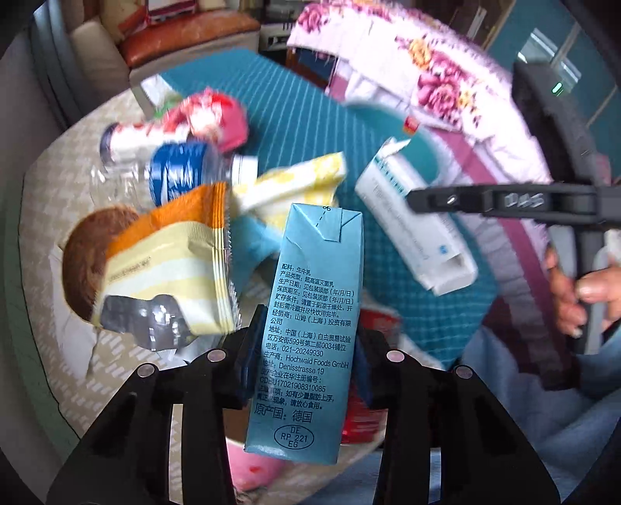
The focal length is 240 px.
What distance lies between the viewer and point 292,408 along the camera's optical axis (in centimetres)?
7.9

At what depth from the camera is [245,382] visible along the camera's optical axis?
7.1cm

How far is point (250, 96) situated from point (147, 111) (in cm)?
16.3

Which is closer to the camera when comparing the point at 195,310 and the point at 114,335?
the point at 195,310

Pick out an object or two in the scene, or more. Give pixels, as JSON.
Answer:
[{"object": "pink paper cup", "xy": [252, 466]}]

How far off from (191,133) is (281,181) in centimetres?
11.6

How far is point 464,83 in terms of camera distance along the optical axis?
0.35 meters

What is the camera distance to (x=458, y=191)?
0.13 meters

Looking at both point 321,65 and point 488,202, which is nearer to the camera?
point 488,202

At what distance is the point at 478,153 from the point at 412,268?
16.77 inches

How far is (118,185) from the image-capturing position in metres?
0.15

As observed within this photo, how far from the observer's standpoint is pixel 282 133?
0.26 metres

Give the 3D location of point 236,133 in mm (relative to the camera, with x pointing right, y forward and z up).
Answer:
(-66, 206, 117)

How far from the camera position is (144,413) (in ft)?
0.15

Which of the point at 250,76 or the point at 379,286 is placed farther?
the point at 250,76

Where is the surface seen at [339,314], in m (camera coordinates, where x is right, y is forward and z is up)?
(0.015, 0.097, -0.026)

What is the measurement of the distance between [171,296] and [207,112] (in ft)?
0.58

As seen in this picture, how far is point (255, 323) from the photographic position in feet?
0.32
